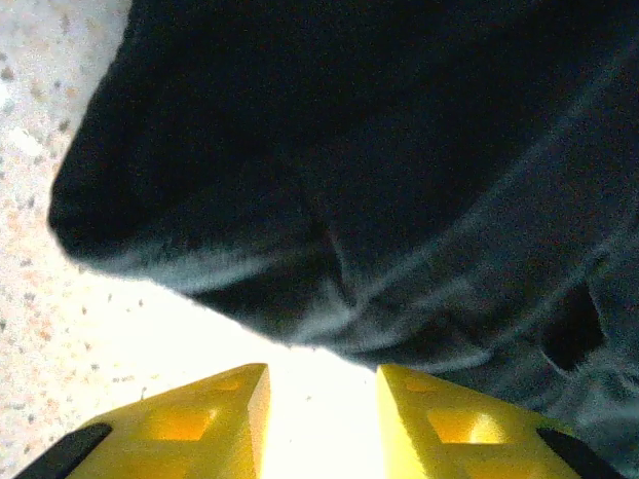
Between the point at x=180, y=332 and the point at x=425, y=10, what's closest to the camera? point at x=425, y=10
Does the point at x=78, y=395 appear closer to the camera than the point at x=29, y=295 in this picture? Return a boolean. False
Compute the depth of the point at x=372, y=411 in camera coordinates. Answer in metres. 0.178
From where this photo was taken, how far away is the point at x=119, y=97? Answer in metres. 0.072
